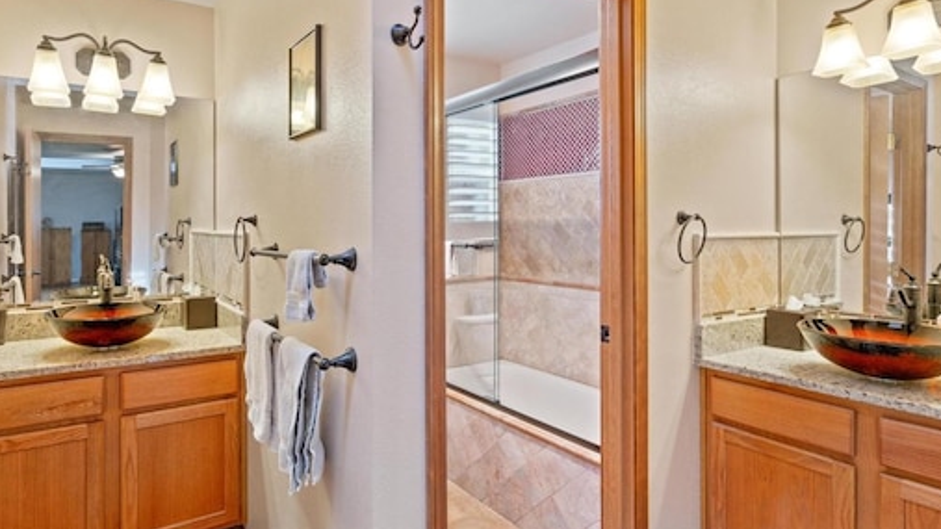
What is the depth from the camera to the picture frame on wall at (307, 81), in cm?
165.7
